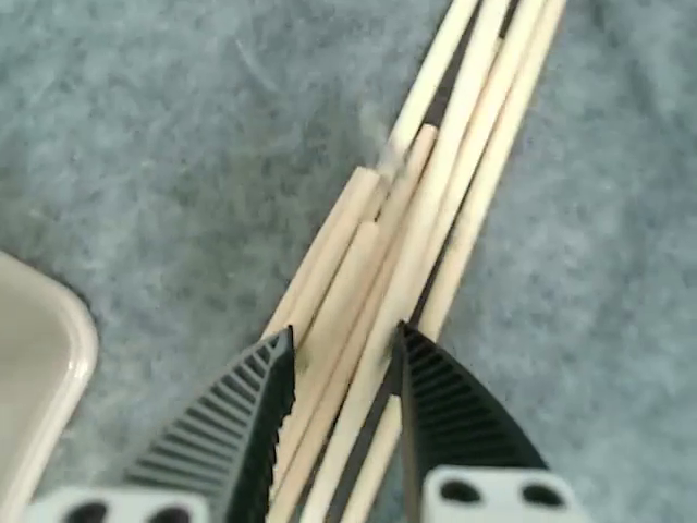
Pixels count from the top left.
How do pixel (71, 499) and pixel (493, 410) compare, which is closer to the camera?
pixel (71, 499)

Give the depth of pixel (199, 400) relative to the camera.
approximately 9.9 centimeters

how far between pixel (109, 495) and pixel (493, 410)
approximately 6.7 centimeters

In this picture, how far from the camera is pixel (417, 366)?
approximately 11.0 centimeters

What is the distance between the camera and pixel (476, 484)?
approximately 7.3 centimeters

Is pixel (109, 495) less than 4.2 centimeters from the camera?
nope

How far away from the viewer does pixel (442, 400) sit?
approximately 9.8 centimeters

